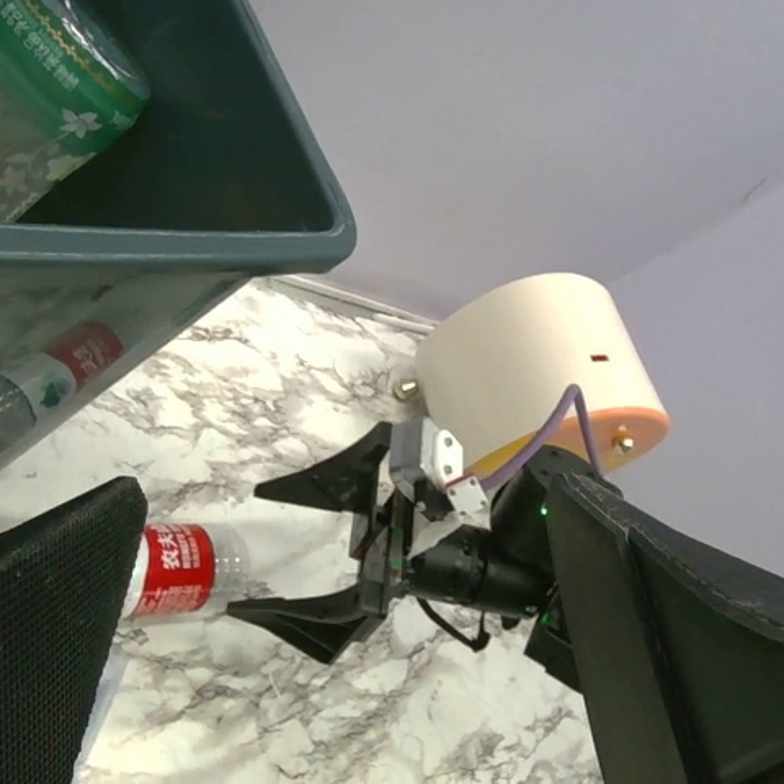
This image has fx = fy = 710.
### How far does the green bottle at <31, 97> sit to either side of the jaws in centimetres? No need to be exact.
12 to the left

